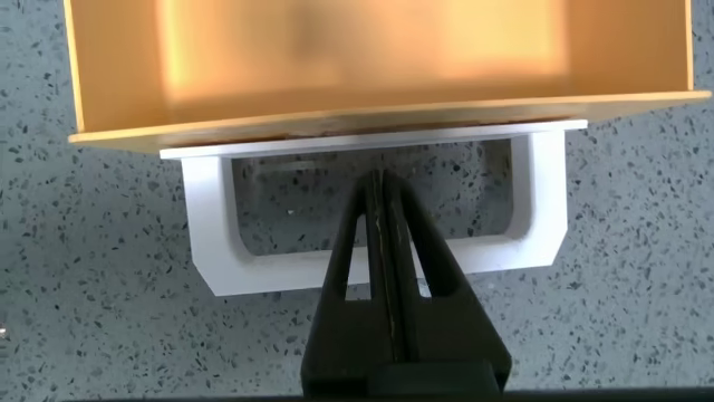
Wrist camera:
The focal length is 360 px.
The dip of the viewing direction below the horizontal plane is 86°.
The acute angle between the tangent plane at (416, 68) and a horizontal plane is 1°.
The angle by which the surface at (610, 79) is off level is 90°.
